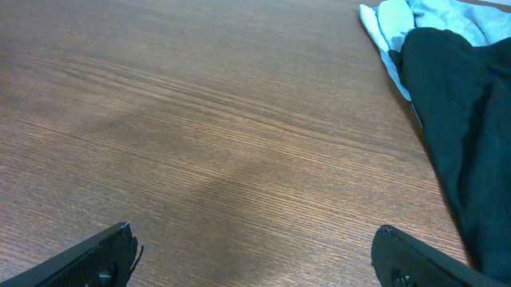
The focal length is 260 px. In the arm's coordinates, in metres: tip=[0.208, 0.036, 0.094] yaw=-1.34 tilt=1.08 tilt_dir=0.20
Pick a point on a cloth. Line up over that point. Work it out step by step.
Cloth: pixel (455, 74)
Spot straight below the gripper: (242, 284)
Offset right in the image ≈ 0.229 m
Offset up in the image ≈ 0.206 m
Image right, in the arm's axes = (cos(yaw), sin(yaw)) = (cos(-1.34), sin(-1.34)) = (0.229, -0.973)
Image up, in the arm's axes = (-sin(yaw), cos(yaw)) = (0.973, 0.229)
Move = offset right × image right + offset up × image up = 0.229 × (0.229, -0.973) + 0.206 × (0.973, 0.229) = (0.253, -0.176) m
Goal = tip + move = (0.208, 0.036) + (0.253, -0.176) = (0.461, -0.140) m
Length of the move = √(0.253² + (-0.176)²) = 0.308 m
Lined up already (within 0.02 m)? 0.308 ≥ 0.02, so no
